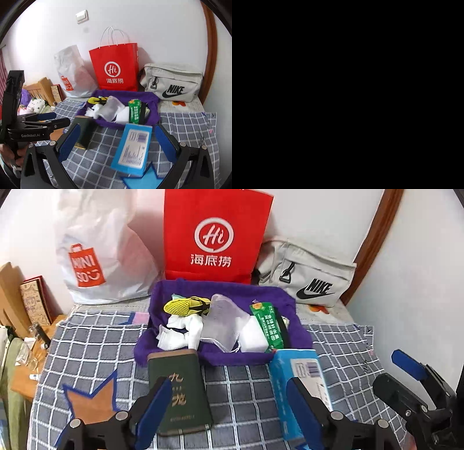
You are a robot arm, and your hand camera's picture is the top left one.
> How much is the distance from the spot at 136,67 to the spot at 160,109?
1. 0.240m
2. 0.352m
1
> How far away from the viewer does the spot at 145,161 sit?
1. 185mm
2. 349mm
1
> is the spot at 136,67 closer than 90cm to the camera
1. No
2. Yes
2
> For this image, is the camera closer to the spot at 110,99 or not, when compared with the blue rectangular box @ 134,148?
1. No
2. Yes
1
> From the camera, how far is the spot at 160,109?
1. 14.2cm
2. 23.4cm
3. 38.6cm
3
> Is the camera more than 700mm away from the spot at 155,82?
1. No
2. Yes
1
